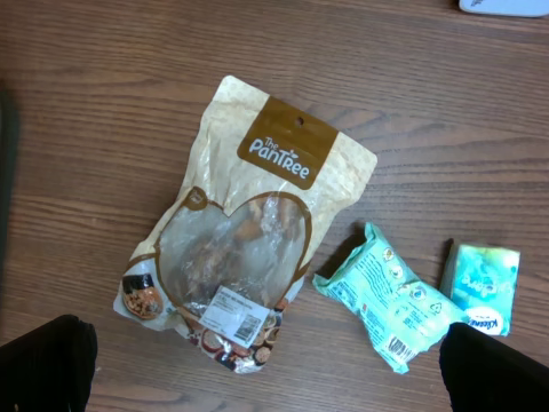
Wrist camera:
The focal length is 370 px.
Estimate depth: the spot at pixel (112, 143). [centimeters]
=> around 33.9 centimeters
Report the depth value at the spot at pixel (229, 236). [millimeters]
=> around 312 millimeters
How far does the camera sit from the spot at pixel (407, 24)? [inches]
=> around 13.2 inches
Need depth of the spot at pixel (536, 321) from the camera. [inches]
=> around 13.4 inches
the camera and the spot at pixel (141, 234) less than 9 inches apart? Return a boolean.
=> false
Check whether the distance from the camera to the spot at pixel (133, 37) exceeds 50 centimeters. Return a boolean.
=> false
